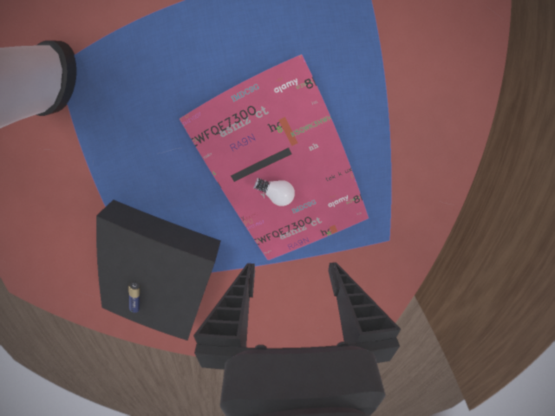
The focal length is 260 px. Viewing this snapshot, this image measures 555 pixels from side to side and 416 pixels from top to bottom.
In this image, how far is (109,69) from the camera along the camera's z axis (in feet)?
0.645

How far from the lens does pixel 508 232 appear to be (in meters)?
0.388

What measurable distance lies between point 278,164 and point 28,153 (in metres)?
0.350

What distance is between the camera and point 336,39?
19.6 centimetres

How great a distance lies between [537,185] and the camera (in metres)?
0.318

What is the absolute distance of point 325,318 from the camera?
14.70 inches

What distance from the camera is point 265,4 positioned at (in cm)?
18.0

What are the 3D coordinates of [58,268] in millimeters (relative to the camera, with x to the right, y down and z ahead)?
(-384, 106, 324)

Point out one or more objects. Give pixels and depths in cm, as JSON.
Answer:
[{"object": "book", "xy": [277, 147], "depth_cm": 23.1}, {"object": "bulb", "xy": [276, 191], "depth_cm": 22.9}, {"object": "box", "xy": [153, 263], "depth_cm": 25.9}, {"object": "battery", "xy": [134, 296], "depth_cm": 26.7}]

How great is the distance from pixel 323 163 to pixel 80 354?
2.800 meters

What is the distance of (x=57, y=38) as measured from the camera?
0.168m

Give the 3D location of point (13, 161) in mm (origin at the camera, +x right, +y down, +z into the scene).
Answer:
(-395, -69, 231)

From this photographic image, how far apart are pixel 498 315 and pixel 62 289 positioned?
35.06 inches

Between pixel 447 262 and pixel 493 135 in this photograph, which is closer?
pixel 493 135

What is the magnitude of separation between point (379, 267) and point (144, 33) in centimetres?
39.4

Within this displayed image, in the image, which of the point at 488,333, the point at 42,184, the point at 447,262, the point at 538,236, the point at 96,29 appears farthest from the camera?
the point at 447,262

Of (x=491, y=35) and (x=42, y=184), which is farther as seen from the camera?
(x=42, y=184)

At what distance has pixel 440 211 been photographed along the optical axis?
0.287 metres
